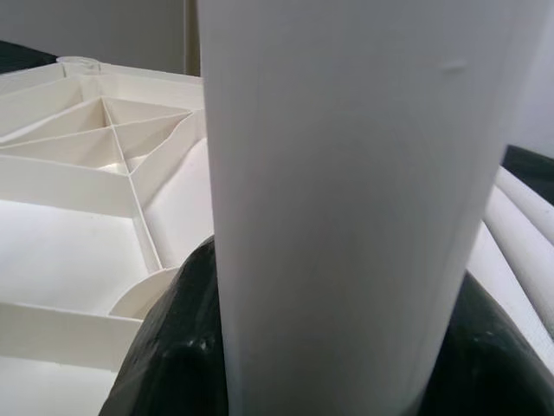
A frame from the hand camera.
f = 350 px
**Question:** How far off is the point at x=98, y=101 from whoever took this picture (centimeters)? Answer in JSON.
**Answer:** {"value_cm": 40.9}

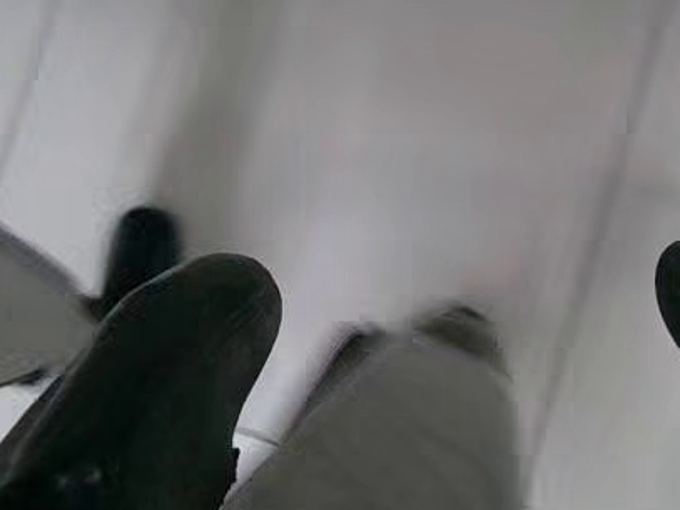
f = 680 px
**Question:** How far off is the point at x=243, y=10 from whoever took this picture (centimeters)? Answer in JSON.
**Answer:** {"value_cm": 64.7}

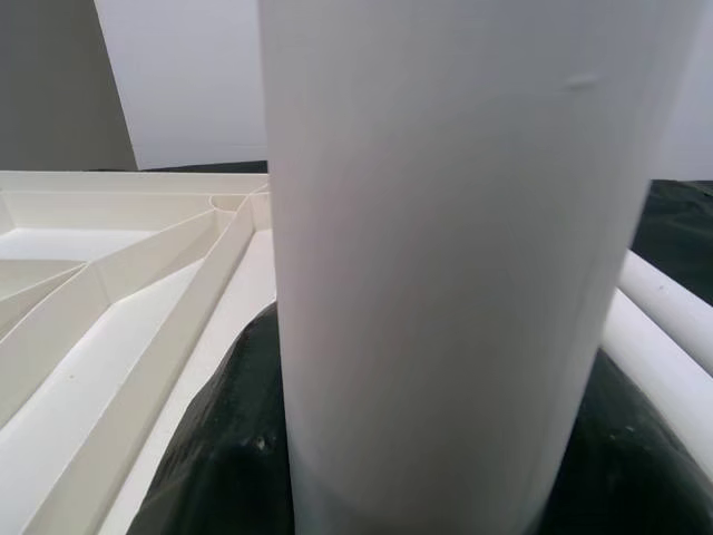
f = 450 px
**Question:** How far off is the point at x=195, y=347 from whoever took this picture (centimeters)? Answer in JSON.
**Answer:** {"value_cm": 23.1}

